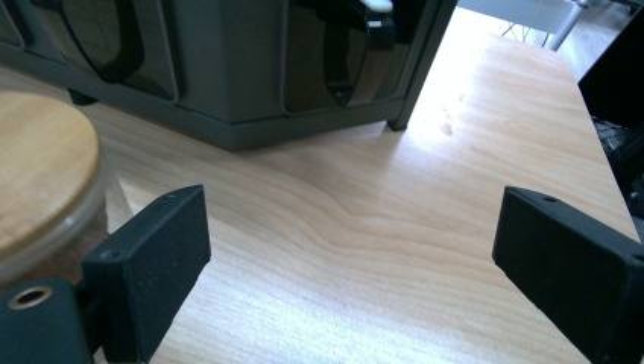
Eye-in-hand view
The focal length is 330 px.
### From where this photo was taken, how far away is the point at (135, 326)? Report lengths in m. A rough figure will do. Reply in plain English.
The range from the camera to the point at (135, 326) is 0.06 meters.

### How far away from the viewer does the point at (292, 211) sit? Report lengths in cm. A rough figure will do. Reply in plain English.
From where the picture was taken, the point at (292, 211) is about 19 centimeters away.

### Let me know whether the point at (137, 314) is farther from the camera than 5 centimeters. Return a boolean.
true

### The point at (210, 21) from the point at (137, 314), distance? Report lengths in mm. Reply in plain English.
distance from the point at (210, 21) to the point at (137, 314) is roughly 133 millimeters

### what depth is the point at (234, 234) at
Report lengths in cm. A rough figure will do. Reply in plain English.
The point at (234, 234) appears at a camera distance of 18 centimeters.

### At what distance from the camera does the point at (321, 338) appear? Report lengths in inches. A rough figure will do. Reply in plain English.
The distance from the camera to the point at (321, 338) is 6 inches.

